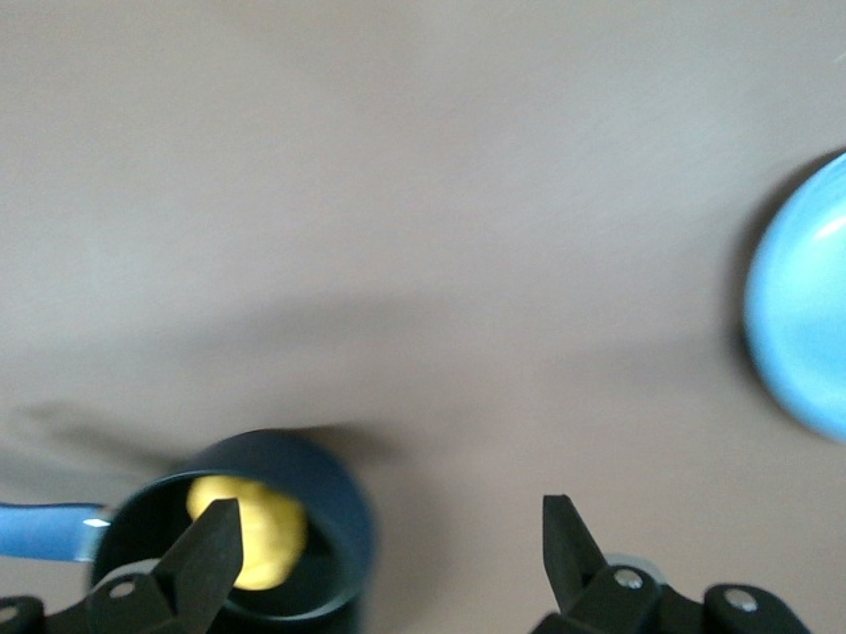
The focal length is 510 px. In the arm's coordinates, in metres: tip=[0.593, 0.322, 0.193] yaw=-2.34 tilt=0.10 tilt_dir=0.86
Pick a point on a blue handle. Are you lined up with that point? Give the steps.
Blue handle: at (50, 531)
Going straight down, the gripper lands at: (436, 370)
Error right in the image ~ -0.227 m
Error up in the image ~ -0.083 m
Image right, in the arm's axes = (cos(yaw), sin(yaw)) = (cos(-2.34), sin(-2.34)) = (-0.696, -0.718)
Image up, in the arm's axes = (-sin(yaw), cos(yaw)) = (0.718, -0.696)
Move = error right * image right + error up * image up = -0.227 * (-0.696, -0.718) + (-0.083) * (0.718, -0.696) = (0.098, 0.221) m
New position = tip + move = (0.593, 0.322) + (0.098, 0.221) = (0.691, 0.543) m
Length of the move = sqrt(0.098**2 + 0.221**2) = 0.242 m
Lined up (within 0.02 m)? 0.242 >= 0.02, so no
